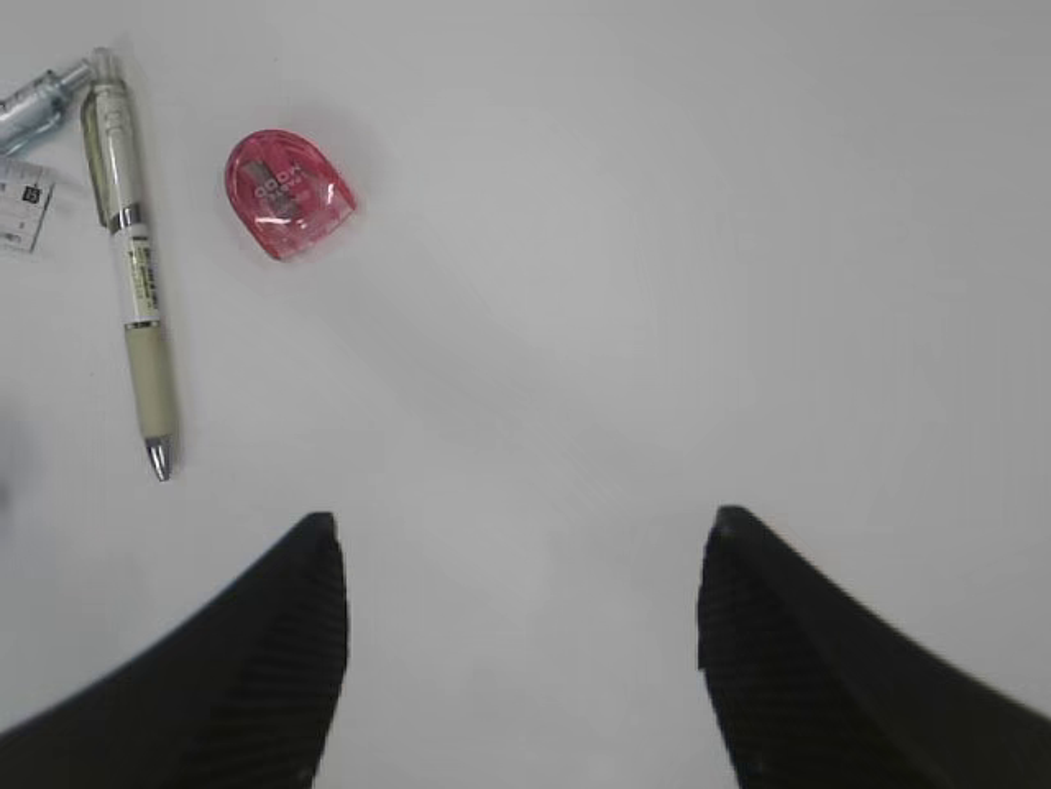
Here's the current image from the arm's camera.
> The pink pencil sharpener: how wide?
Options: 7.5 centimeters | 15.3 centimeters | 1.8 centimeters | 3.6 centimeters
3.6 centimeters
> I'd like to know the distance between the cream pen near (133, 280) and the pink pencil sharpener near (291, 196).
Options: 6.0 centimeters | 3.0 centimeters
6.0 centimeters
